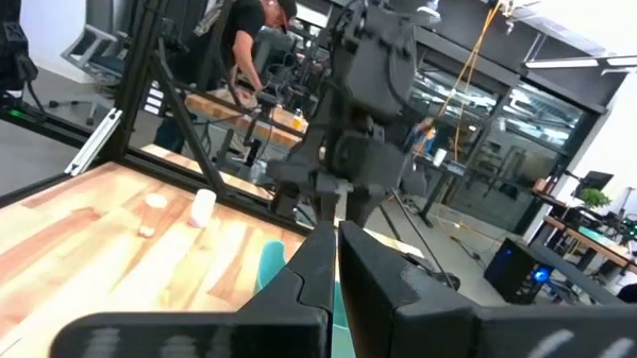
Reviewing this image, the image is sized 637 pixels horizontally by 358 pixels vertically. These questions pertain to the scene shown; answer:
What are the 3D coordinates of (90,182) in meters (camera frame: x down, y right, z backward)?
(0.005, -0.391, -0.578)

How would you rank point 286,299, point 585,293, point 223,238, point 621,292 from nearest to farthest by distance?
point 286,299, point 223,238, point 621,292, point 585,293

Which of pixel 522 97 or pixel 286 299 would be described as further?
pixel 522 97

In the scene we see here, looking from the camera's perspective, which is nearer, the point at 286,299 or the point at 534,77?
the point at 286,299

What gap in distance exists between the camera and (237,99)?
1.867 m

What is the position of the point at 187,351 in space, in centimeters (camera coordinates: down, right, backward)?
(1.8, -1.4, -3.5)

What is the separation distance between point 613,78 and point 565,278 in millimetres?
2739

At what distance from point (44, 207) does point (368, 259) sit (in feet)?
1.806

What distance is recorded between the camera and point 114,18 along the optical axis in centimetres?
296.3

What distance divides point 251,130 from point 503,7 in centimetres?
367.9

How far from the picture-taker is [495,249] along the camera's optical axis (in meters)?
4.210

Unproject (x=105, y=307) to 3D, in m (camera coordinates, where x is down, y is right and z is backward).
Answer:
(0.137, -0.226, -0.357)

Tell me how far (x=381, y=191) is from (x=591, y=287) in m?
3.236

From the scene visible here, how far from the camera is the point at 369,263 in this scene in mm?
78

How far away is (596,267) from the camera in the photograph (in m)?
3.124

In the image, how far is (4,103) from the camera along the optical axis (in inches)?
25.62

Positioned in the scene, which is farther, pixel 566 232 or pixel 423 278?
pixel 566 232

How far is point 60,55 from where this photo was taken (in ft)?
11.116

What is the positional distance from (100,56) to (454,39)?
149.29 inches

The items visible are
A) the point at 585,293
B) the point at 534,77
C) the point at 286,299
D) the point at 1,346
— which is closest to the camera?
the point at 286,299

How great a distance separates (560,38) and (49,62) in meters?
5.532

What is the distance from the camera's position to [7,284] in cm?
33.4

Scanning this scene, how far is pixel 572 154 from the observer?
4469 mm
